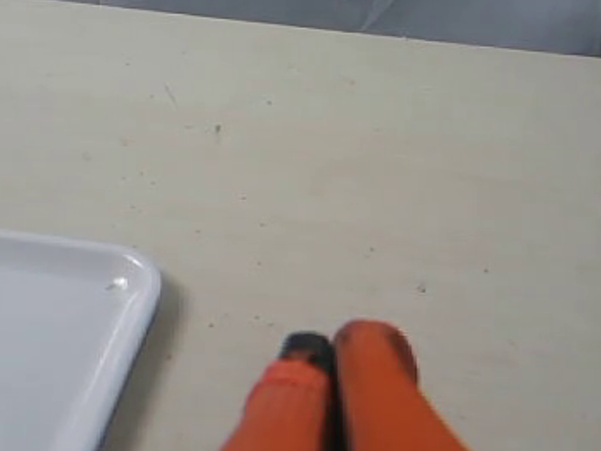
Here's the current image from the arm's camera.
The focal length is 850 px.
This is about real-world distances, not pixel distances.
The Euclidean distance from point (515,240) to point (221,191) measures 159 millimeters.
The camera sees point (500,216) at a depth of 462 millimeters.
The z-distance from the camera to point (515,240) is 447 millimeters.
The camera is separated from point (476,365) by 374 millimeters.
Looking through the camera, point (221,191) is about 459 millimeters away.
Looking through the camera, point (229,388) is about 349 millimeters away.
